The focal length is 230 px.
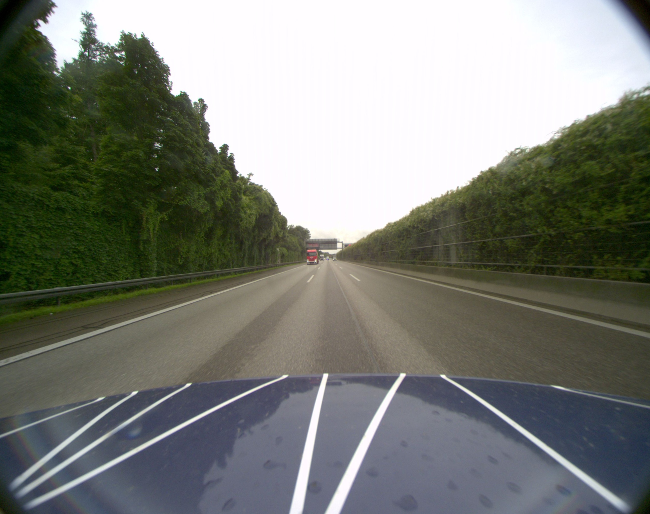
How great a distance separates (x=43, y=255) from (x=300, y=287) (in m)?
10.6

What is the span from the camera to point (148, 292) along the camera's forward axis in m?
11.9

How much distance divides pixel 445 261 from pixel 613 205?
324 inches

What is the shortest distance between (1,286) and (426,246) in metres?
20.3

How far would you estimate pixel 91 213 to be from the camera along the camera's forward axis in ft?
36.3

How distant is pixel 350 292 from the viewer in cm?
1050

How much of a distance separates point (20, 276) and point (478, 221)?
18.1 metres

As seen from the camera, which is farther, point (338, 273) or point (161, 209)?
point (338, 273)

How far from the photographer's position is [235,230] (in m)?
25.7

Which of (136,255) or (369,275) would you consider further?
(369,275)

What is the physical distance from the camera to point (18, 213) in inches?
332

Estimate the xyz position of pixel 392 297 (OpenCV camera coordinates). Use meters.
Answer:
(2.61, 1.50, 9.02)

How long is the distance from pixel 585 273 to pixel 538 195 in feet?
8.16

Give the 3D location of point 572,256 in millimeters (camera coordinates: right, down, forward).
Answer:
(6917, -86, 6412)

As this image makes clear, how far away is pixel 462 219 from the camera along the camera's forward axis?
448 inches

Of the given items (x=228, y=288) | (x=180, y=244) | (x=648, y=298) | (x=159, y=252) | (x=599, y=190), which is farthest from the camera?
(x=180, y=244)

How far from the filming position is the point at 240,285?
1489 cm

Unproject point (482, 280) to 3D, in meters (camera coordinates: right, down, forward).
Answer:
(6.18, 0.84, 9.03)

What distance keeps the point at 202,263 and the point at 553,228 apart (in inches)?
867

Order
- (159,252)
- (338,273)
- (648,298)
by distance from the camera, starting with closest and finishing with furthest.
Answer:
1. (648,298)
2. (159,252)
3. (338,273)

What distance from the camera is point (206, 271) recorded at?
65.4 ft

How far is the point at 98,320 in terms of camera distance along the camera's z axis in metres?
6.96
